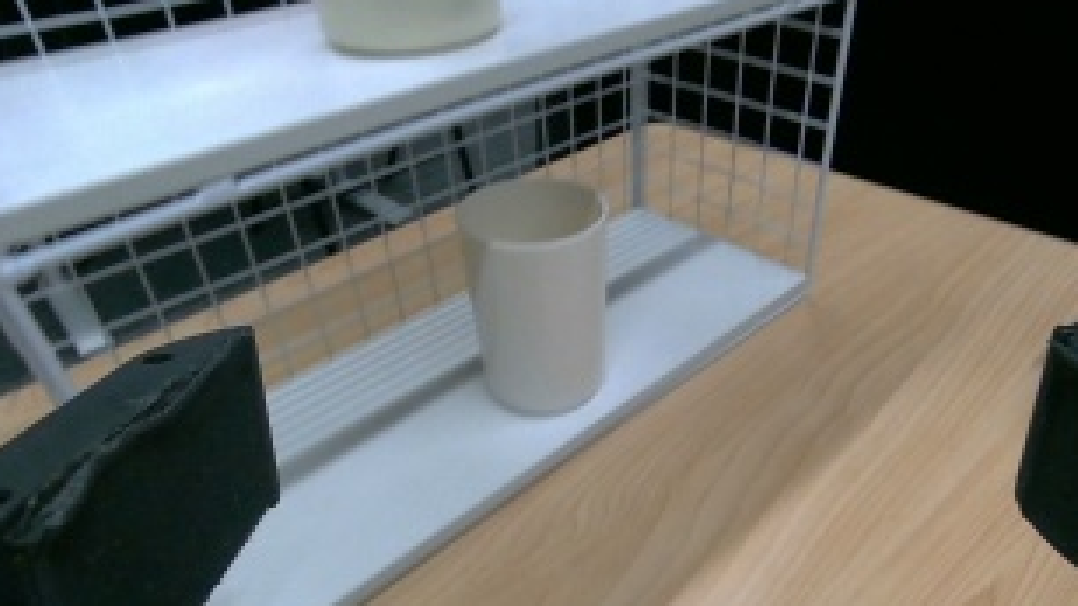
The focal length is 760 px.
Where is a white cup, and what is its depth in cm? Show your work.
Position in the image: (533, 222)
Edge pixels: (533, 180), (533, 411)
Size in the image = 411 - 180 = 231 px
True size: about 11.8 cm
Depth = focal length * true size / size in the image = 760 * 11.8 / 231 = 38.8 cm
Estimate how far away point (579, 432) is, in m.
0.391
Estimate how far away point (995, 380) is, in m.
0.439
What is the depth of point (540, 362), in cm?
37.5
